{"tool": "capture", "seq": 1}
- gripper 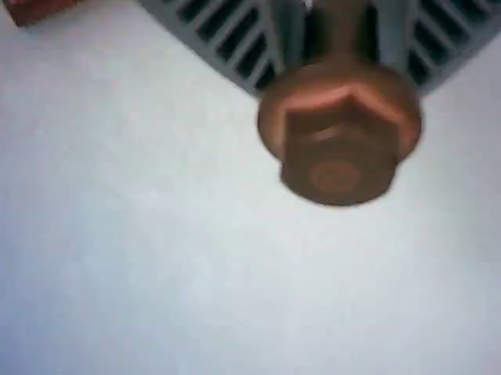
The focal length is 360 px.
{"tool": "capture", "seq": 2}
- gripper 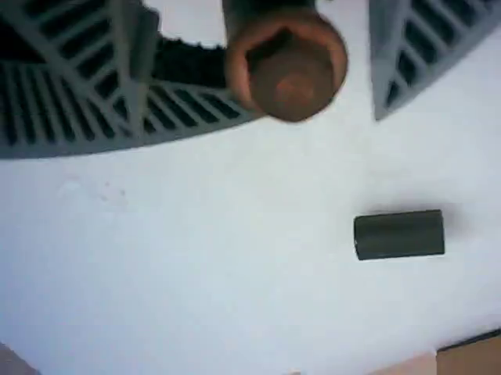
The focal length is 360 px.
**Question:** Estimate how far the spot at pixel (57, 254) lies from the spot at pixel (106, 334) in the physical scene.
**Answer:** 6.3cm

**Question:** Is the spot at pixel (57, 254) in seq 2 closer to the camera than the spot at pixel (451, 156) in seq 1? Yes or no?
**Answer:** No

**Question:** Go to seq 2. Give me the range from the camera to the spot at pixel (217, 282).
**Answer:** 24.5cm

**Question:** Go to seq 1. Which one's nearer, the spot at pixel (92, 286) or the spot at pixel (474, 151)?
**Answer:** The spot at pixel (474, 151)

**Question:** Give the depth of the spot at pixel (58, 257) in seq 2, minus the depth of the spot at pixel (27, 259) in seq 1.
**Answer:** 4.1cm

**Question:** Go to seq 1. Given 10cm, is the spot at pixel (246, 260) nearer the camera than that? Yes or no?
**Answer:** No

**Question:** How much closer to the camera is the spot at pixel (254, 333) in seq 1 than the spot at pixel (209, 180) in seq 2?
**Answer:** 5.4cm

